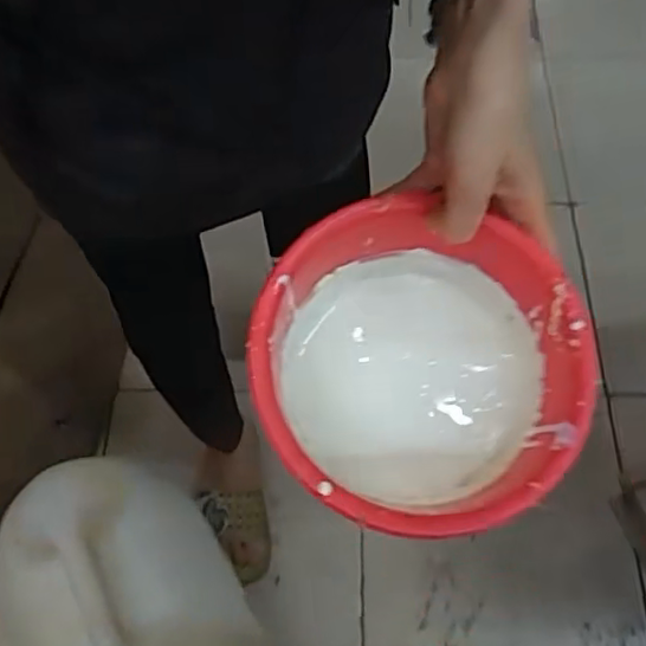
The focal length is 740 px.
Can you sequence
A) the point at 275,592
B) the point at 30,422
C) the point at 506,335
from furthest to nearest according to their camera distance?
1. the point at 275,592
2. the point at 30,422
3. the point at 506,335

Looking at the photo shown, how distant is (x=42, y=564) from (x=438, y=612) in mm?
605

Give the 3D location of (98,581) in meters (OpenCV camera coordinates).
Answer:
(-0.191, 0.220, 0.622)

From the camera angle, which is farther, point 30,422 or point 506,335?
point 30,422

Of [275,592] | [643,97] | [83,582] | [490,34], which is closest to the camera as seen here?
[490,34]

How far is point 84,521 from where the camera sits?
65.1 centimetres

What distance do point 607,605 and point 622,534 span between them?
0.110 m

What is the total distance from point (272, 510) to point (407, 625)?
0.251m

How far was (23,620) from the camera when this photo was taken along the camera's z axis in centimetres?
65.2

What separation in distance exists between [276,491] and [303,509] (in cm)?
4.9

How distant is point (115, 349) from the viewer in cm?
114.1

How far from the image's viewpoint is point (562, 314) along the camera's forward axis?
0.433m

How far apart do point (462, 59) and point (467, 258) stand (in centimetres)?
12.7

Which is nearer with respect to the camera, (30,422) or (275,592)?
(30,422)

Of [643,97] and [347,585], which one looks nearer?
[347,585]

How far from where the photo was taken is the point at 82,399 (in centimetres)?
103.7

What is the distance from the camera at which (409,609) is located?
40.70 inches

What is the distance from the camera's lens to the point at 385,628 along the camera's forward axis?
1024 mm

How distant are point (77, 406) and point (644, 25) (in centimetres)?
157.5

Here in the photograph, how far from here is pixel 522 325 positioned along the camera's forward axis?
18.29 inches

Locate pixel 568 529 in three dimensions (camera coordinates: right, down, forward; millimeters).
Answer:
(369, 311, 1099)

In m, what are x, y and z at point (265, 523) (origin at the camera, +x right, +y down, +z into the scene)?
(-0.084, 0.292, 1.065)

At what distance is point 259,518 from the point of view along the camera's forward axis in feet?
3.481
